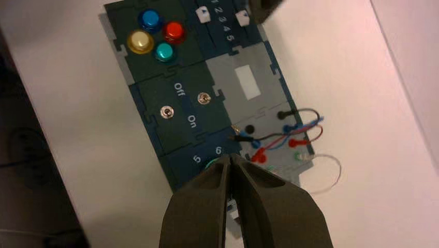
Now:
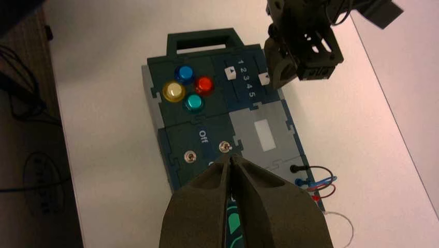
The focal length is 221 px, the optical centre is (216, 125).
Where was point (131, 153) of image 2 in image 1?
[108, 116]
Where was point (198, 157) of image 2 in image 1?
[175, 111]
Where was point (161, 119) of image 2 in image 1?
[130, 74]
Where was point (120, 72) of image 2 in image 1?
[82, 28]
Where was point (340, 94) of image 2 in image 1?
[333, 32]
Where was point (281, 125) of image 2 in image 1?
[265, 69]
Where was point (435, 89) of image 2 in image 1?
out of view
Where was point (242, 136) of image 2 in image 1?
[222, 85]
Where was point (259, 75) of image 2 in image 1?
[236, 14]
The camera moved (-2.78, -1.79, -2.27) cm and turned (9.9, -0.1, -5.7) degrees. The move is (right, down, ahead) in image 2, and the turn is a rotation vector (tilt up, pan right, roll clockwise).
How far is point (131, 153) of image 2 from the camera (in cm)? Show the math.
Match in image 1: (108, 116)
Lens distortion: small
Corrected for the turn = (108, 116) rotated by (-9.9, 0.1, 5.7) degrees = (108, 144)
Disparity in x = 108 − 131 = -23 px
Pixels from centre = 108 − 216 = -108 px
Depth = (focal length × move right − pixels from centre × move ahead) ÷ disparity = (221 × (-2.78) − (-108) × (-2.27)) ÷ (-23) = (-614.38 − 245.16) ÷ (-23) = -859.54 ÷ (-23) = 37.4 cm
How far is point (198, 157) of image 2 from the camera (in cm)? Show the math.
Match in image 1: (175, 111)
Lens distortion: small
Corrected for the turn = (175, 111) rotated by (-9.9, 0.1, 5.7) degrees = (175, 145)
Disparity in x = 175 − 198 = -23 px
Pixels from centre = 175 − 216 = -41 px
Depth = (focal length × move right − pixels from centre × move ahead) ÷ disparity = (221 × (-2.78) − (-41) × (-2.27)) ÷ (-23) = (-614.38 − 93.07) ÷ (-23) = -707.45 ÷ (-23) = 30.8 cm
